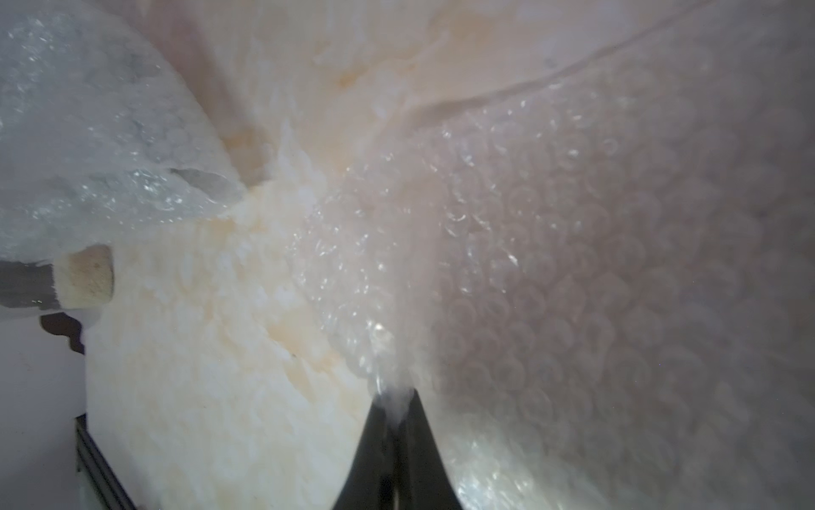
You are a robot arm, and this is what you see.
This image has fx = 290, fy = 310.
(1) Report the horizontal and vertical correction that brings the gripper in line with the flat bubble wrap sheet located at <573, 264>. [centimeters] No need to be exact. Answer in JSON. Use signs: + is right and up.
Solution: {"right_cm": 5, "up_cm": 4}
